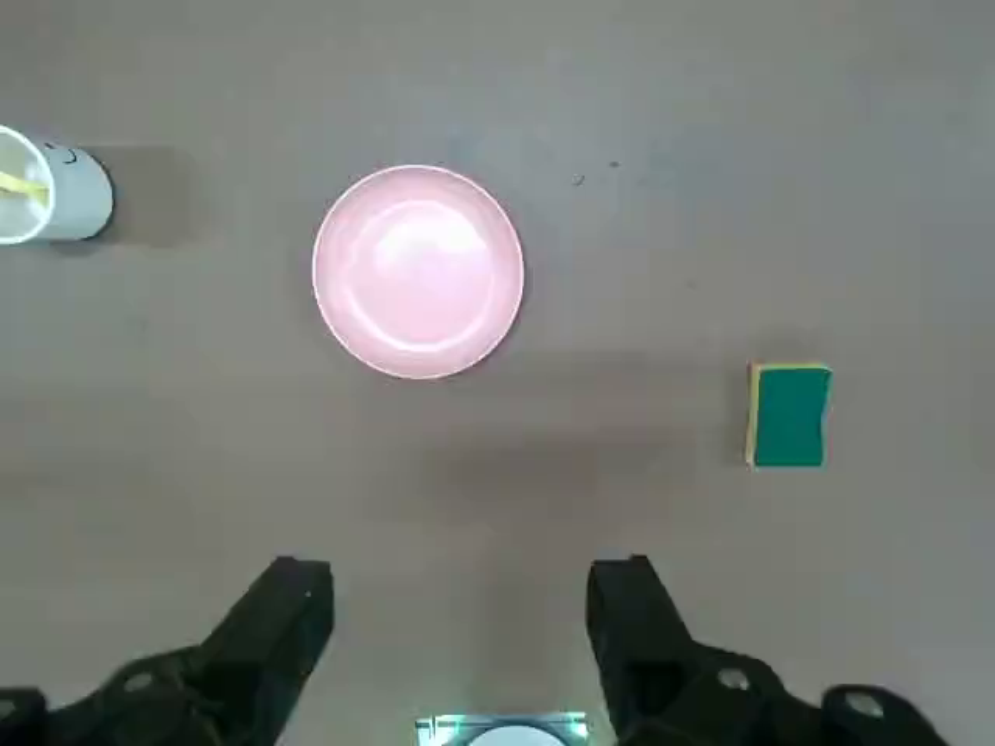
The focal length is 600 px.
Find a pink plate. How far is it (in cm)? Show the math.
Position in the image: (420, 268)
Edges: (418, 167), (418, 378)
Apparent size = 378 - 167 = 211 px
Physical size ≈ 19.9 cm
Distance from the camera = focal length × physical size / apparent size = 600 × 19.9 / 211 = 56.6 cm
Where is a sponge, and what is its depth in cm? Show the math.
Position in the image: (789, 392)
Edges: (785, 465), (791, 365)
Apparent size = √((791 - 785)² + (465 - 365)²) = 100 px
Physical size ≈ 10.2 cm
Distance from the camera = focal length × physical size / apparent size = 600 × 10.2 / 100 = 61.2 cm
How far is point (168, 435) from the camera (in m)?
0.630
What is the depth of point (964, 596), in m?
0.648
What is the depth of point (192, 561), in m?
0.658
